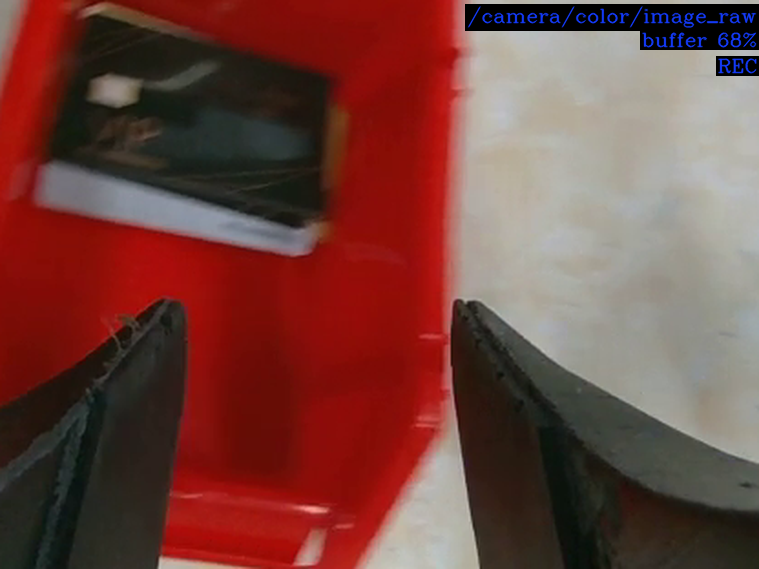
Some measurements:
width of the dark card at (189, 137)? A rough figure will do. 9 centimeters
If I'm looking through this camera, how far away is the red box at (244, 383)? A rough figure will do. 25 centimeters
